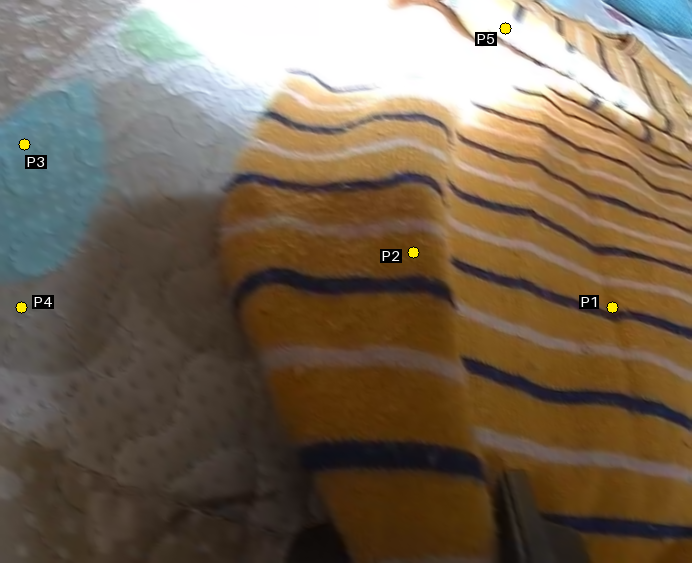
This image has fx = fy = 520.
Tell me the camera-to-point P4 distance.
I'd estimate 114 mm.
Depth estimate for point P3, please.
Looks like 147 mm.
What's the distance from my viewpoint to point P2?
Roughly 126 mm.
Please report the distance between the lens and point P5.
Roughly 285 mm.
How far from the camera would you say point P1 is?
Around 172 mm.
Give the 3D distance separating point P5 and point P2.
Roughly 233 mm in a straight line.
